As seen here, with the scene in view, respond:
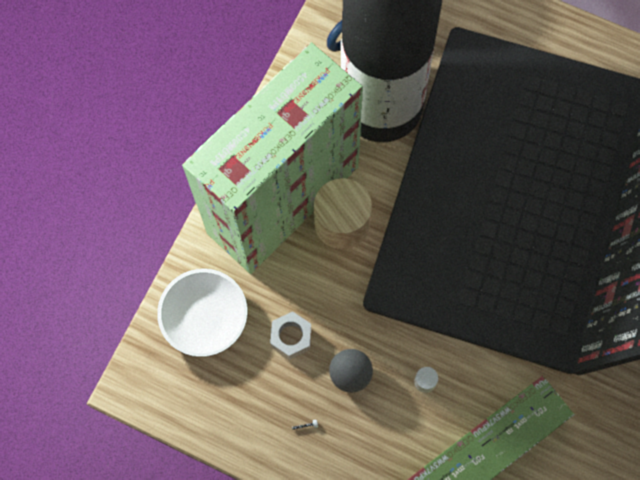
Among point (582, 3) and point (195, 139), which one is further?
point (195, 139)

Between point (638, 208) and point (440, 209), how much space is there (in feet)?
0.645

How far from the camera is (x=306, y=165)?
41.53 inches

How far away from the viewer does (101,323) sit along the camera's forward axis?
179.2 cm

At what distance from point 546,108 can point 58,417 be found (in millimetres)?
927

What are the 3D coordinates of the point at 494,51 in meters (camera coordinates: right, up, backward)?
(0.187, 0.202, -1.235)

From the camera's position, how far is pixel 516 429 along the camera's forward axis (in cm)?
109.1

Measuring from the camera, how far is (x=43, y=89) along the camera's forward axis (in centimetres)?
191.0

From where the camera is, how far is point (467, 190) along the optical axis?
1189 mm

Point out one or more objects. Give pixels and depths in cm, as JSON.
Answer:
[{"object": "laptop", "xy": [520, 209], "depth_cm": 118.1}, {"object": "box", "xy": [277, 157], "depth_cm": 99.7}]

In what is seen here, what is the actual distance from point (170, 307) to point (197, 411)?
10.7 centimetres

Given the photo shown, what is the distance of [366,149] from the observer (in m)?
1.217

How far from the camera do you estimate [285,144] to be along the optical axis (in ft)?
3.283

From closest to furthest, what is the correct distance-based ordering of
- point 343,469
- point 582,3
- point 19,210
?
1. point 343,469
2. point 582,3
3. point 19,210

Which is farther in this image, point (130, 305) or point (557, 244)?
point (130, 305)

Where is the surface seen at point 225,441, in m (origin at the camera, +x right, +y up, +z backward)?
(-0.093, -0.198, -1.128)

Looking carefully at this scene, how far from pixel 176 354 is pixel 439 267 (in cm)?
27.9

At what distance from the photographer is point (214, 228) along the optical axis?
112.6 centimetres
